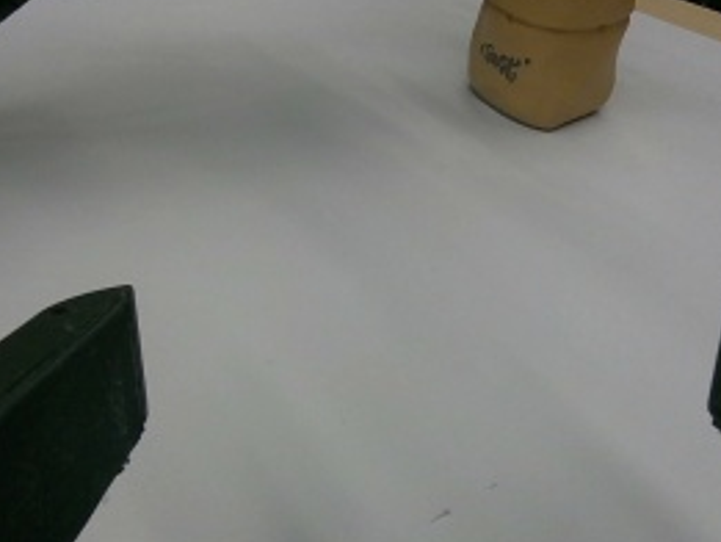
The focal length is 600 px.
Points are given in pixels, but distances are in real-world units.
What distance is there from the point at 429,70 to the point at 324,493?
0.950 ft

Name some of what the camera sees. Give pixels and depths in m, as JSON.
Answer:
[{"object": "cup", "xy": [551, 31], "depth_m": 0.295}]

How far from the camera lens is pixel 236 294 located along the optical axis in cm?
25.0

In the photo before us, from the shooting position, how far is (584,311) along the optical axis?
9.34 inches

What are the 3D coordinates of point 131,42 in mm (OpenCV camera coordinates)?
(-163, -162, 429)

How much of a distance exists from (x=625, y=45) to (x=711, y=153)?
5.36 inches

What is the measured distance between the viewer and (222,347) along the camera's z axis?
23.0cm

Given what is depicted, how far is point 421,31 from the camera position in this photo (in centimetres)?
43.3

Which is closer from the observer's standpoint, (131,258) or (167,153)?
(131,258)

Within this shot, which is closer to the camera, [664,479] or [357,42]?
[664,479]

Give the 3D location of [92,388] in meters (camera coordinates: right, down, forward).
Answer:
(-0.034, 0.015, 0.077)

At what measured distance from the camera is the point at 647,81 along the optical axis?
372 mm

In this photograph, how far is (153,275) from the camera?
0.259 metres

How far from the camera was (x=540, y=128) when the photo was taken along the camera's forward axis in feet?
1.088

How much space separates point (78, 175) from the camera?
0.314 metres

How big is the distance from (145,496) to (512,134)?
0.256 m

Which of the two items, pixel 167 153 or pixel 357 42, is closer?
pixel 167 153

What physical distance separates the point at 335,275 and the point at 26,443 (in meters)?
0.194
